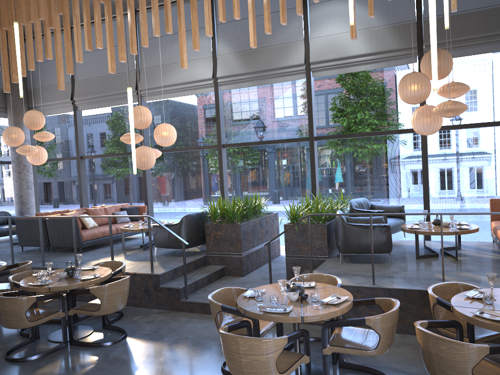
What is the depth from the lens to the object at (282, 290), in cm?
389.8
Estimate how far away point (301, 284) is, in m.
4.491
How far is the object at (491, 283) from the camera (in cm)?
373.8
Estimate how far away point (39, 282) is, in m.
5.218
